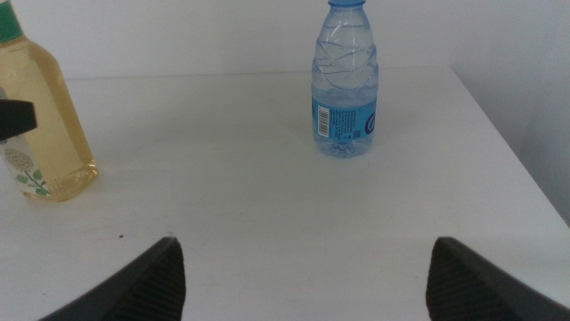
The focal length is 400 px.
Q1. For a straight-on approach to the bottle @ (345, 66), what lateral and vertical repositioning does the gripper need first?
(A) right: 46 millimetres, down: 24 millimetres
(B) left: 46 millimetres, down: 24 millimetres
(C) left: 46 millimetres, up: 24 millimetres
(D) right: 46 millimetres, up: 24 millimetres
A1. D

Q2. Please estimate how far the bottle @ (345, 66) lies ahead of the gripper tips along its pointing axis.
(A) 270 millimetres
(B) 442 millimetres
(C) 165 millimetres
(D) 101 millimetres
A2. A

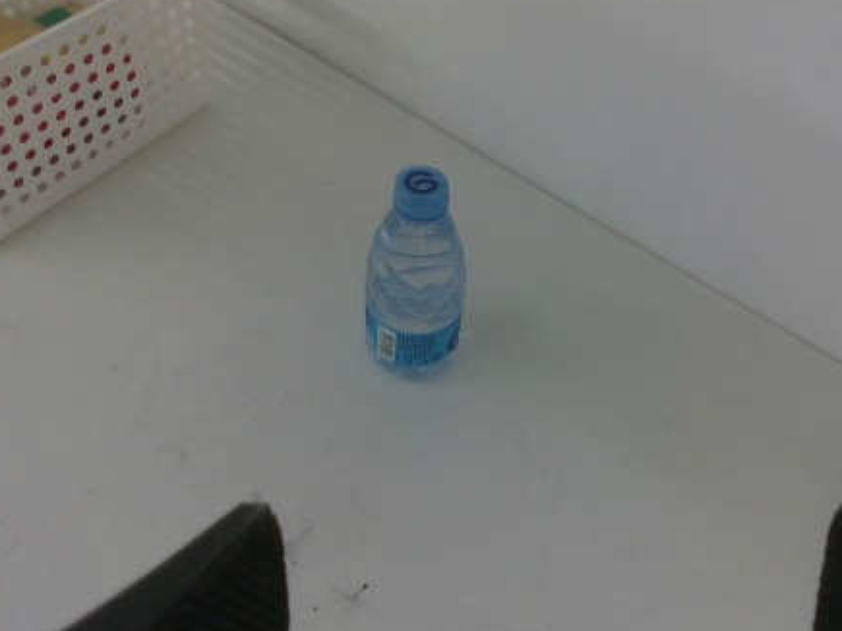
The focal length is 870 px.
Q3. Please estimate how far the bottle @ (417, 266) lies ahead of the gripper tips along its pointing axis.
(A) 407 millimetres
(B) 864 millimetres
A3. A

